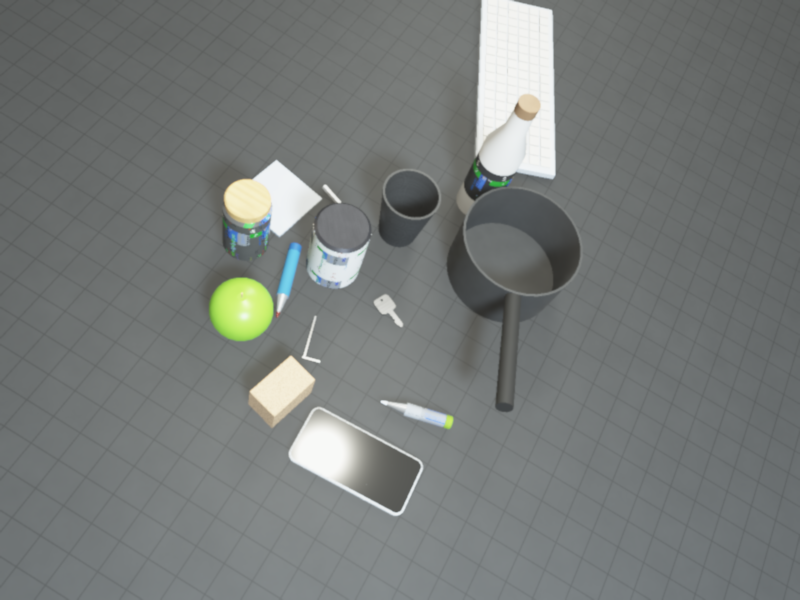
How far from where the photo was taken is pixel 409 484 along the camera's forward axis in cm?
93.6

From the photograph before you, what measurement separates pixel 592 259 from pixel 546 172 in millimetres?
156

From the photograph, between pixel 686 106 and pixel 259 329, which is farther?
pixel 686 106

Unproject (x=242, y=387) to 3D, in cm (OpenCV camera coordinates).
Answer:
(-19.9, 11.0, 95.3)

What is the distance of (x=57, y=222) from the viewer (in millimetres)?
995

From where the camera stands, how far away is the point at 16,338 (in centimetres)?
92.0

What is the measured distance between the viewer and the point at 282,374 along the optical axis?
0.917m

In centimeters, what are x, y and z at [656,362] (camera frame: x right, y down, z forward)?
(37.2, 9.1, 109.6)

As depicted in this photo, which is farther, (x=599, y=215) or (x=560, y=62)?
(x=560, y=62)

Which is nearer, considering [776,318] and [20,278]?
[20,278]

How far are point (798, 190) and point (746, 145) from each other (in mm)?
116

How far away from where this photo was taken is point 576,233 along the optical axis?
41.22 inches

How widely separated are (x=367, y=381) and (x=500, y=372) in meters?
0.183

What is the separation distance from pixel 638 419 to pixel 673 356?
0.122 metres

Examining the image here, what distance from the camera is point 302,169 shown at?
1109mm

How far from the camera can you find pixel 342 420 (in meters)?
0.953

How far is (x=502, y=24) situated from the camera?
130.3 cm
